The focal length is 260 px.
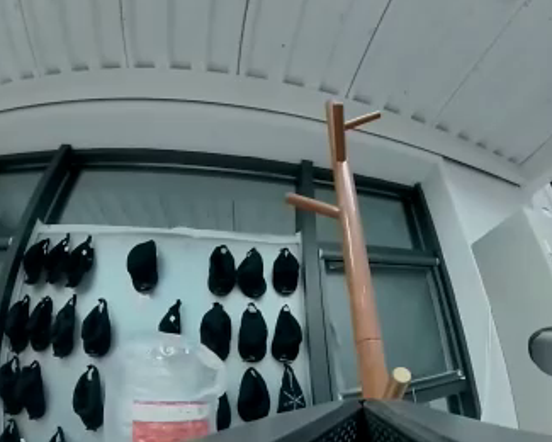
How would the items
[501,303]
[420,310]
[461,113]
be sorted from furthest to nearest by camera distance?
[461,113]
[420,310]
[501,303]

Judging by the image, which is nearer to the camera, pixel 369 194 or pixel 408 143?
pixel 408 143

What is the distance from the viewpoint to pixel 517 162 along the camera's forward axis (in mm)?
1804

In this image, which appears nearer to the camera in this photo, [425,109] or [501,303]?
[501,303]

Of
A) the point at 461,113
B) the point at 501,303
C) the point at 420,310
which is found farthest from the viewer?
the point at 461,113

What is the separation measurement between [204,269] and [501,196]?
228.5 centimetres

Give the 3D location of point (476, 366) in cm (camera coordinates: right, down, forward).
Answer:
(109.1, 81.4, 97.9)

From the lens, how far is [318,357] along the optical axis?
3.467 feet

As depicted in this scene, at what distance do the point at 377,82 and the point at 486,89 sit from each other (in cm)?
81.5

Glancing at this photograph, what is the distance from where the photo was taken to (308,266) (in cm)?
132.0

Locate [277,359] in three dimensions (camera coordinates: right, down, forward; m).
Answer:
(-0.022, 0.644, 1.119)

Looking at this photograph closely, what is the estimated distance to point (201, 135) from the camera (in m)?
1.653

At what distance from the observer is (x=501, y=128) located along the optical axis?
1.574 m

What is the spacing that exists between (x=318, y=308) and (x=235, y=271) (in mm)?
466

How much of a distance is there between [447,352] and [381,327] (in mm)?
479

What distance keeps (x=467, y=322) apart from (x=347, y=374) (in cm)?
80.8

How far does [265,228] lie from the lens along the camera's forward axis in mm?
1591

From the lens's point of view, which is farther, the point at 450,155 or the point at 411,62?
the point at 450,155

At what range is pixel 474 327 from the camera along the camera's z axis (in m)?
1.063

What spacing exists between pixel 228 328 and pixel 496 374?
139.1cm

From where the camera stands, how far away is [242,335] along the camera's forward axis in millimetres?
1131

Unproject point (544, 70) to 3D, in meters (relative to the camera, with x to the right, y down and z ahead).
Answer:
(1.746, -1.240, 1.093)

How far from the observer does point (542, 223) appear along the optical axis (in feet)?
2.754
